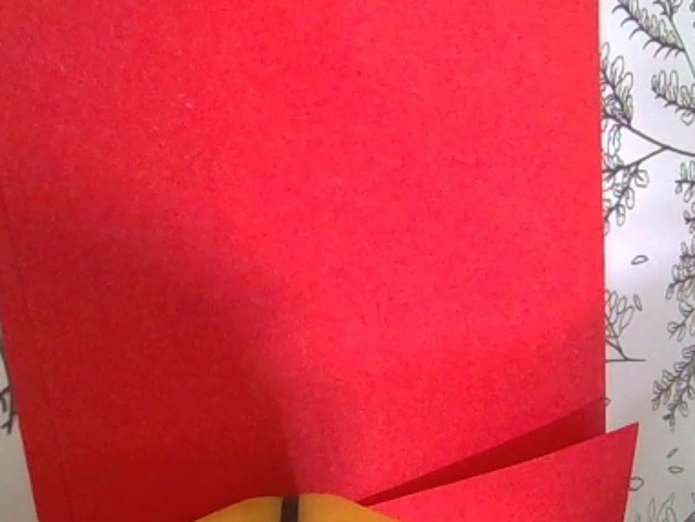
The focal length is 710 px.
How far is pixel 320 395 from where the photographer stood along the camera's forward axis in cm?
9.5

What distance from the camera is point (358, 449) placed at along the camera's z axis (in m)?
0.100

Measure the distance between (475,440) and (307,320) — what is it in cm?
4.0

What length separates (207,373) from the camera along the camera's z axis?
0.277ft

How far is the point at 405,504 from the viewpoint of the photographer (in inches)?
4.19

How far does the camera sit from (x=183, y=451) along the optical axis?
8.4 cm

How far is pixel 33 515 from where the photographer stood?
0.241ft

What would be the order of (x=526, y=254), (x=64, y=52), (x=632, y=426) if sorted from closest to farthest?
(x=64, y=52), (x=526, y=254), (x=632, y=426)

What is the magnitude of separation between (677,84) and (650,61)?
0.033 ft

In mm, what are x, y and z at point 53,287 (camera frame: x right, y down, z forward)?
(-31, 3, 72)

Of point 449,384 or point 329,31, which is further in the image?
point 449,384

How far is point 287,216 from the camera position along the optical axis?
0.291 ft

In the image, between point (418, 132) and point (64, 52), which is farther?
point (418, 132)

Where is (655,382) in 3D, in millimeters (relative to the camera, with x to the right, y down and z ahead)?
(60, 24, 144)

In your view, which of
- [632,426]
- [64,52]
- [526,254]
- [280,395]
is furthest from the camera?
[632,426]

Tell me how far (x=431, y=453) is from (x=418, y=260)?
0.030m

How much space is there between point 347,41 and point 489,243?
3.9cm

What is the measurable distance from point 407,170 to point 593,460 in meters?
0.070

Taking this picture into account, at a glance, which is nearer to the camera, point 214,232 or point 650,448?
point 214,232

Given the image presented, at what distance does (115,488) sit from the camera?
3.11 inches

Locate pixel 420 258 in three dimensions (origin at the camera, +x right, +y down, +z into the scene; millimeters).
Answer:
(10, 0, 103)

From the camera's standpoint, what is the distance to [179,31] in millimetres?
78

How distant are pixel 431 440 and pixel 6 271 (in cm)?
6.7
